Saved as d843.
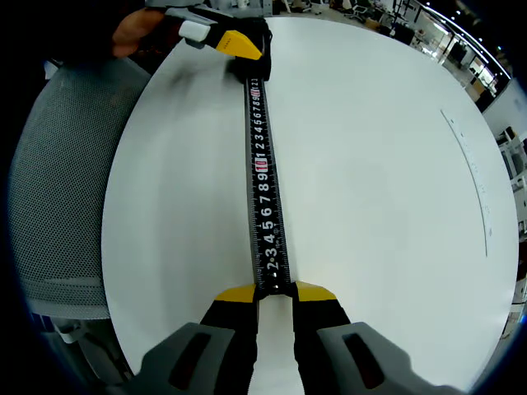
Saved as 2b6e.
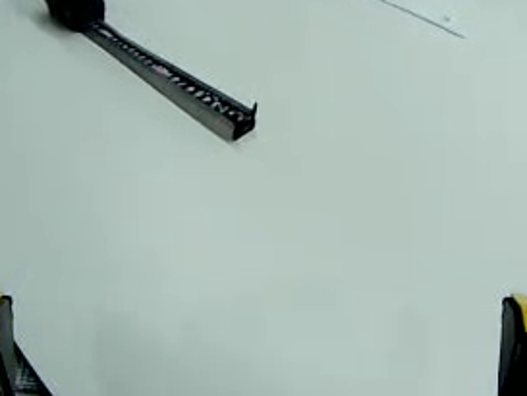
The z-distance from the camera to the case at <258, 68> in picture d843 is 17 cm.
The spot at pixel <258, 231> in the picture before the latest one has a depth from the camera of 12 cm.
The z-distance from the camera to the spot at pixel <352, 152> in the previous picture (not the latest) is 16 cm.
